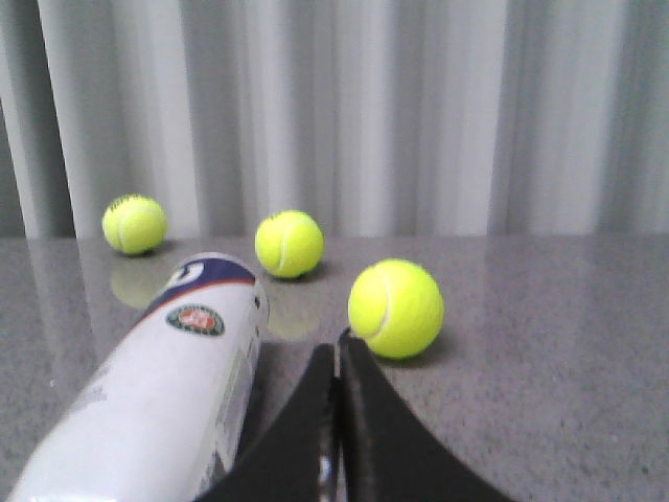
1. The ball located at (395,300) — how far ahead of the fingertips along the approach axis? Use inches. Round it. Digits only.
8
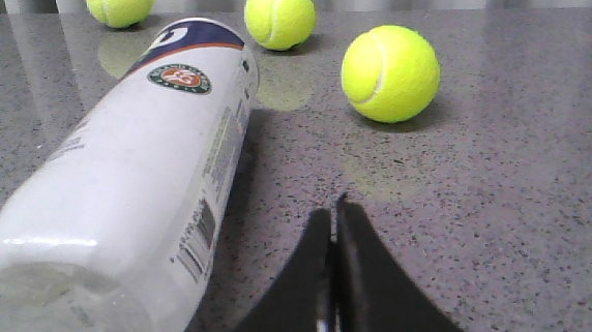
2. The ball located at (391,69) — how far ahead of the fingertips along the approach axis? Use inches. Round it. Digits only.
8
